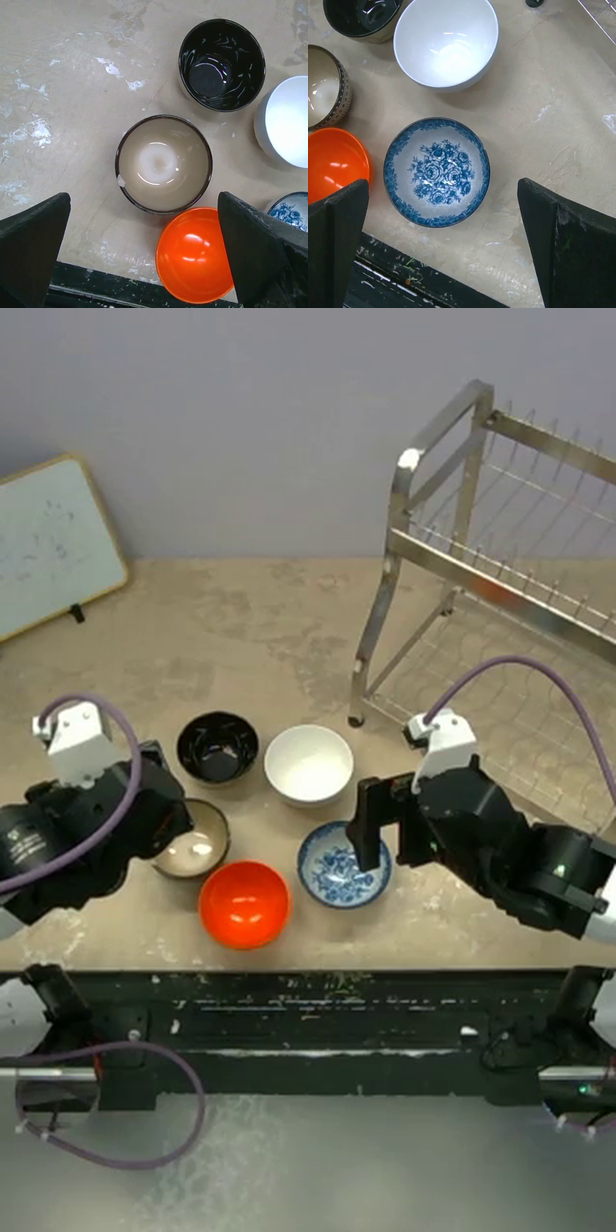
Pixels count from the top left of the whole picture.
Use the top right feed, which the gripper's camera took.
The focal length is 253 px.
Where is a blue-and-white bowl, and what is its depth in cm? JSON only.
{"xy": [437, 173], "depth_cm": 31.8}
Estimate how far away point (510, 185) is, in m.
0.306
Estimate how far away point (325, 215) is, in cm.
9.6
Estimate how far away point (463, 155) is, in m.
0.305
